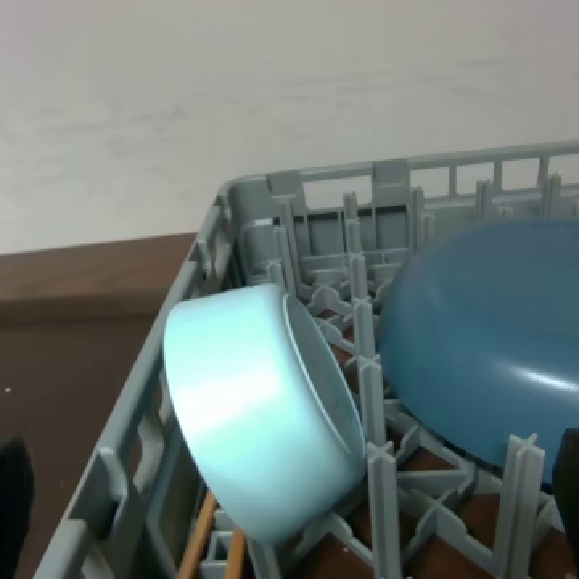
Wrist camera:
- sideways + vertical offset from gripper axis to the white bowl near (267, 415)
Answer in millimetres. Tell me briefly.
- The gripper should go 8mm to the left and 50mm down.
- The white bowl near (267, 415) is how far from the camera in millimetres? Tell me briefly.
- 190mm from the camera.
